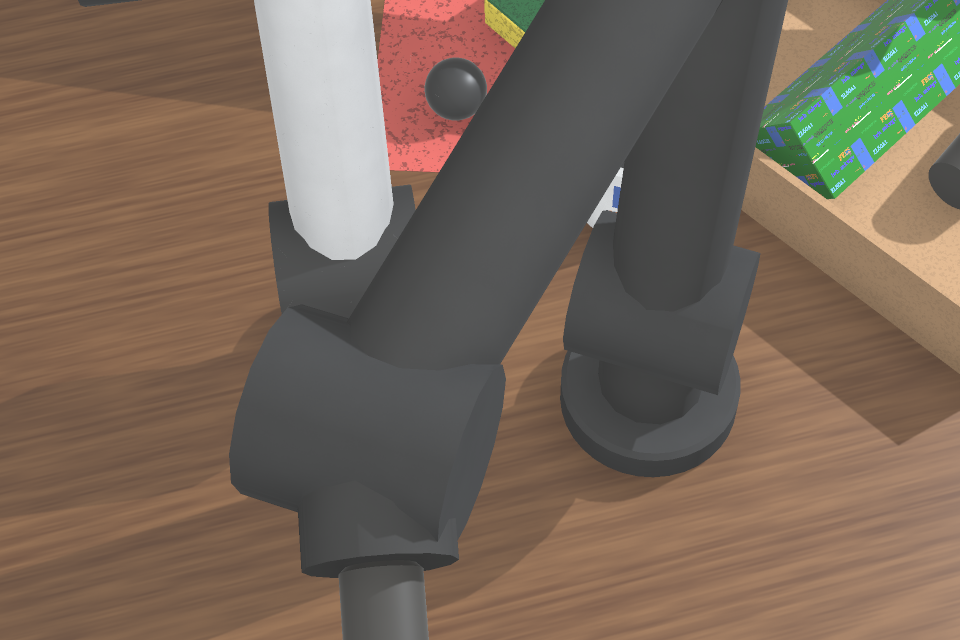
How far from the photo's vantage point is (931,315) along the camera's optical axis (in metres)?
1.30

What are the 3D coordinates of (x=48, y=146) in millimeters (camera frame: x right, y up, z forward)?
(-365, 147, 1451)

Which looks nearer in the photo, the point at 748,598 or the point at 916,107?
the point at 748,598

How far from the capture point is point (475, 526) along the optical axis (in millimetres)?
1262

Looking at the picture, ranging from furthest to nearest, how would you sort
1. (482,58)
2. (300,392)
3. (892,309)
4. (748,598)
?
1. (482,58)
2. (892,309)
3. (748,598)
4. (300,392)

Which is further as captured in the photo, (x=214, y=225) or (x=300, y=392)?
(x=214, y=225)

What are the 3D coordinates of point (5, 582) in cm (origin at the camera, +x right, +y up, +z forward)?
(-34.4, -19.0, 124.5)

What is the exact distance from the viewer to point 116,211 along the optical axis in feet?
4.64

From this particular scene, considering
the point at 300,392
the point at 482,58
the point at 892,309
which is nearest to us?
the point at 300,392

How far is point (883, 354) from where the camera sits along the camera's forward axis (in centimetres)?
133.3

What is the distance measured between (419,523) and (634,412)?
1.462ft

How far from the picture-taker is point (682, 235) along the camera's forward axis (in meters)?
1.08

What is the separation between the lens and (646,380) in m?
1.21

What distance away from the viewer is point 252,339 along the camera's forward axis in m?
1.35

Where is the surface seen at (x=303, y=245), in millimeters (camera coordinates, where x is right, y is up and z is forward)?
(-122, 51, 1182)

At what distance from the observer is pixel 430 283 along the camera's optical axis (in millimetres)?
847

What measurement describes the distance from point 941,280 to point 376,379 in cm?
67.4

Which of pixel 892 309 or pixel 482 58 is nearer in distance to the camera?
pixel 892 309

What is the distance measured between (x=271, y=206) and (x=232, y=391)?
18.5cm

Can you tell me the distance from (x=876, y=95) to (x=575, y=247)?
0.27 meters

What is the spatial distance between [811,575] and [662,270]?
277mm

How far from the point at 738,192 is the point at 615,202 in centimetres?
27.6

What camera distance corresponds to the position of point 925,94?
1.39 meters
